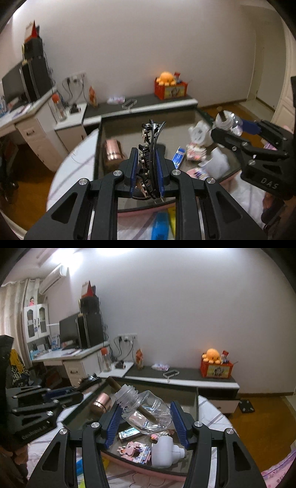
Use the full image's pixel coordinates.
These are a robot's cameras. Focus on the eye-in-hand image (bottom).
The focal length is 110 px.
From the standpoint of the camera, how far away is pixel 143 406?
11.1 cm

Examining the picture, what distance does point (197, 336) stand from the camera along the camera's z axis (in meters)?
1.066

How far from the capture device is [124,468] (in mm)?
155

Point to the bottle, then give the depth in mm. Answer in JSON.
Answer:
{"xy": [146, 412], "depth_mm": 105}

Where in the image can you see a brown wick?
(112, 382)

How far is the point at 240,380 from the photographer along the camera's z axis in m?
1.122

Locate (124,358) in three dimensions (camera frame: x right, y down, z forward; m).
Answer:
(-0.268, -0.191, 1.382)

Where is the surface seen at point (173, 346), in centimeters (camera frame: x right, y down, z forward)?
(30.1, -30.2, 117.8)

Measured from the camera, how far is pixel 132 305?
1071 millimetres

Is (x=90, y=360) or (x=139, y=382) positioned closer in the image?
(x=139, y=382)

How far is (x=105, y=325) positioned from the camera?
48.96 inches

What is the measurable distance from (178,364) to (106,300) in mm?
1152

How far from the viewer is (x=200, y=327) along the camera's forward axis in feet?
3.316

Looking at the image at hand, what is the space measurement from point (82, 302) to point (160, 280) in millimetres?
839

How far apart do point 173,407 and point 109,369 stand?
45.91 inches

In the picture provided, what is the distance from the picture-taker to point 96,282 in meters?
0.995

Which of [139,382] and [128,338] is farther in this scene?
[128,338]

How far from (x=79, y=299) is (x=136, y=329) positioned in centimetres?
101.1
